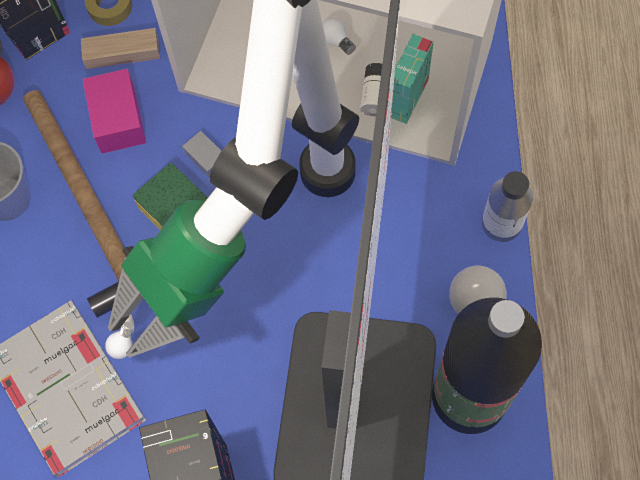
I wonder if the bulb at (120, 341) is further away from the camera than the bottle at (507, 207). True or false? false
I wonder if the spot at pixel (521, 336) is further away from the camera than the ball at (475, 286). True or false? false
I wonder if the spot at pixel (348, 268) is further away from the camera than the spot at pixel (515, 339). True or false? true
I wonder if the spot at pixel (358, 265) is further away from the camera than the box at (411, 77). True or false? false
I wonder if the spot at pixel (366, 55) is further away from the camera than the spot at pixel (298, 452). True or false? true
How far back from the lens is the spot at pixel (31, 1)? 131.2 centimeters
